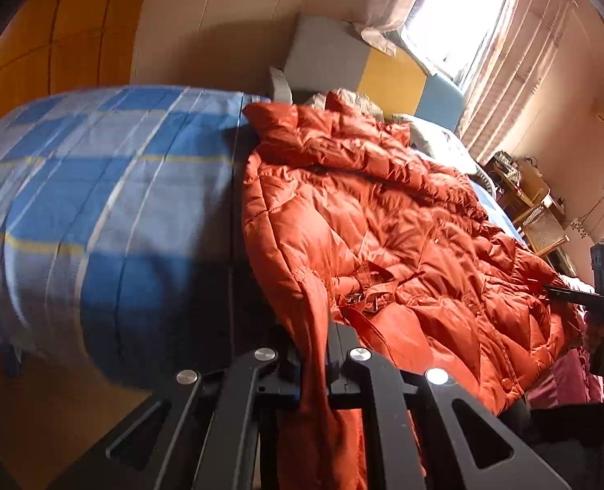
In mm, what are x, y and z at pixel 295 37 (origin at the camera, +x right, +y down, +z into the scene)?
(-34, -936, 845)

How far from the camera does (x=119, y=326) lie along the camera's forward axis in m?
0.128

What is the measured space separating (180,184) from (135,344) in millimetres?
169

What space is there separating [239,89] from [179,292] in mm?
1436

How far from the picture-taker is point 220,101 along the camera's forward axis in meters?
0.413

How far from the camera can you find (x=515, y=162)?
1652mm

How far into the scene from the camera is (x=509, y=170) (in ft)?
4.785

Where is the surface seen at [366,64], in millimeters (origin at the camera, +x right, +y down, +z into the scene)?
(305, -881, 958)

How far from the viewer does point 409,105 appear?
3.670ft

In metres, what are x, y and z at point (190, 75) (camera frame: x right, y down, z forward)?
(-0.657, -0.983, 1.108)

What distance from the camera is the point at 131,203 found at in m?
0.199

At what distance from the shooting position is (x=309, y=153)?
239 mm

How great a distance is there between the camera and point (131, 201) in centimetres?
20.1

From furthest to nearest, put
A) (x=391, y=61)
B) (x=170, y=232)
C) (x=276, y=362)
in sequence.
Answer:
(x=391, y=61) → (x=170, y=232) → (x=276, y=362)

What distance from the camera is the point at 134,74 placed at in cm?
100.8

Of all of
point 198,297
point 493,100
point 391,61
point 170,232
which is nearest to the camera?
point 198,297

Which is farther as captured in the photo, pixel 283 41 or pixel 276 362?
pixel 283 41

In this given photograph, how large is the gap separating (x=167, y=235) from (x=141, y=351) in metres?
0.101

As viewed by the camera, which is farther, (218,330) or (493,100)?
(493,100)

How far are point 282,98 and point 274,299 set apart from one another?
0.729 meters

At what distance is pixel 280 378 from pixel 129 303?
133 mm

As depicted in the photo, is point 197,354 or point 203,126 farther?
point 203,126

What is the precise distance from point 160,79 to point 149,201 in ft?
4.814
